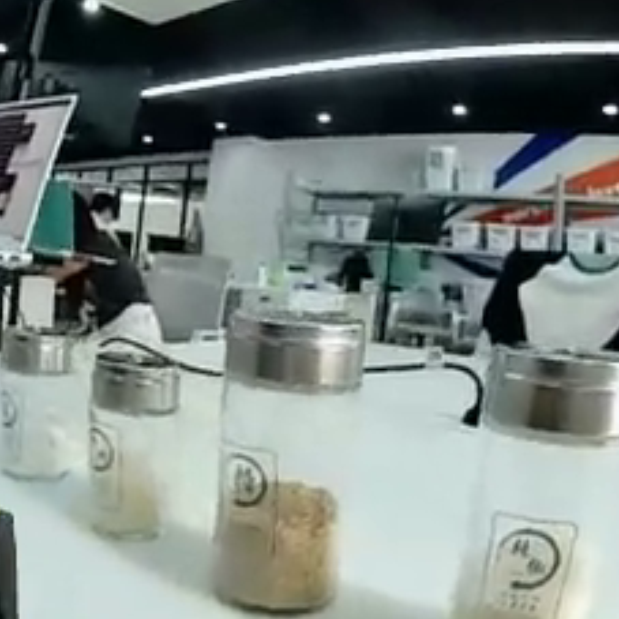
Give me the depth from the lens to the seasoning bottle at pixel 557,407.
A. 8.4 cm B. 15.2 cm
B.
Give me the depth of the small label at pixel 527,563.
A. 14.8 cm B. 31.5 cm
A.
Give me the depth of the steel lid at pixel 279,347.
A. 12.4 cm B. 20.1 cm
B.
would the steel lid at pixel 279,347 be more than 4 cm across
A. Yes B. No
B.
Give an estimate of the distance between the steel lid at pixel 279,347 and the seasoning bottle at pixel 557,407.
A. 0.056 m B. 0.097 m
B.
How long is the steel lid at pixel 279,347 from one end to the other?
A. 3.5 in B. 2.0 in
B.
